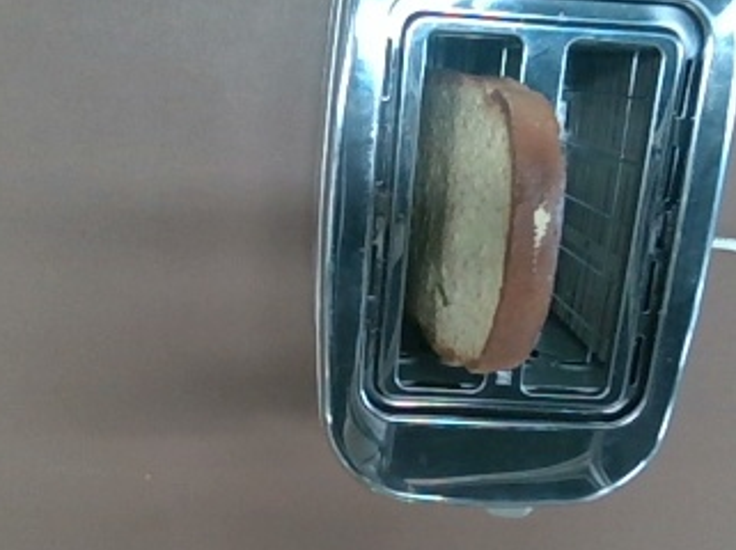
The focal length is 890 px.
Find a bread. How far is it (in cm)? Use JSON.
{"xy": [489, 154], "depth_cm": 30.6}
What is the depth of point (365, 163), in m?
0.33
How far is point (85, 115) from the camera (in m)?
0.50
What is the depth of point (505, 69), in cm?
33.3
